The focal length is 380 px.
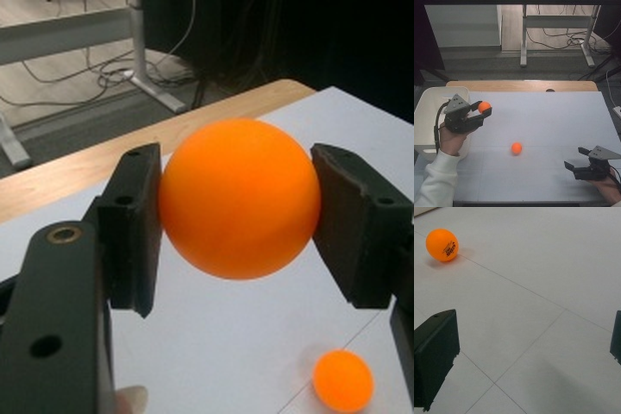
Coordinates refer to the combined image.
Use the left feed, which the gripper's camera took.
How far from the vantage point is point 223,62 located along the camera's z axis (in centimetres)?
194.3

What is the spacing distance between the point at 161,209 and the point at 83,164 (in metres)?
0.428

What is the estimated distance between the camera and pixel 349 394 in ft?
0.802

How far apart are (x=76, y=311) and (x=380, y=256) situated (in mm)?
64

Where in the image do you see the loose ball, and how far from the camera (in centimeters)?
[344, 382], 24.7 centimeters

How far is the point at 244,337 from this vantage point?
0.304m

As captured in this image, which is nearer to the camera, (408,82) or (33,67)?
(408,82)

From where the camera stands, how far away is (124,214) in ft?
0.260

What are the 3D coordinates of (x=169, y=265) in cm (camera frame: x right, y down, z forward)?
(-3.5, 5.5, 35.6)

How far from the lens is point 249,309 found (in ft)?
1.064

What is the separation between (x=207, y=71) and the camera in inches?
86.35

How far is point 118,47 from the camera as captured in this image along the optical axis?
2.586 m

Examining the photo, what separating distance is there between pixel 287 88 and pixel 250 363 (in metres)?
0.541

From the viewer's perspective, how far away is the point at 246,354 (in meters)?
0.293

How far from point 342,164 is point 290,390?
0.764ft

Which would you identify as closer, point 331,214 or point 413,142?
point 331,214

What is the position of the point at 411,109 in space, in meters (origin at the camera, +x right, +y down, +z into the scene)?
(0.699, -0.333, 1.262)
